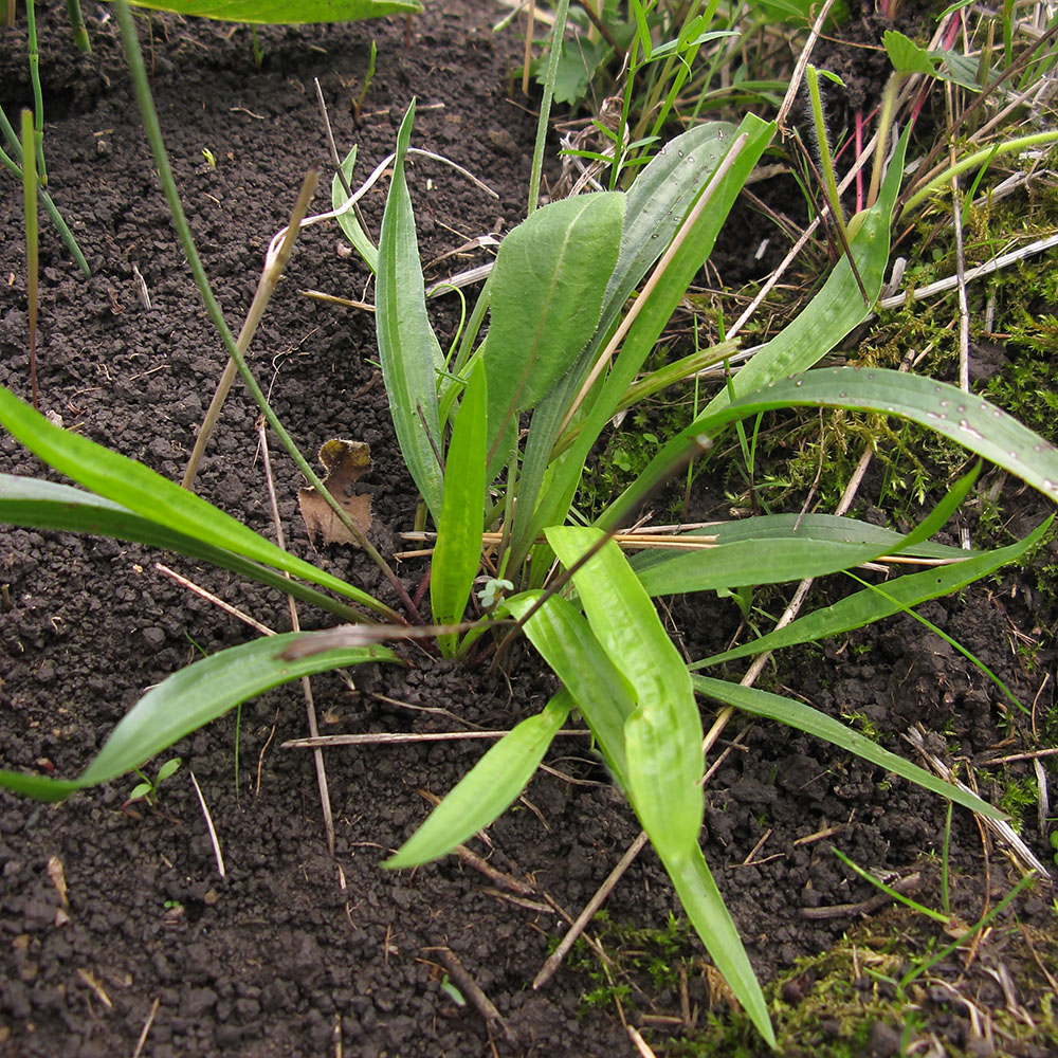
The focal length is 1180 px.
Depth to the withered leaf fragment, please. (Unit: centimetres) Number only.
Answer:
36.0
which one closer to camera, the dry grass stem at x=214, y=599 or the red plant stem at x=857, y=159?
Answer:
dry grass stem
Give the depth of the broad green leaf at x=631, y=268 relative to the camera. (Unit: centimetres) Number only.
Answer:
33.9
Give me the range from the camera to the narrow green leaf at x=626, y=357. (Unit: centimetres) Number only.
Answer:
31.2
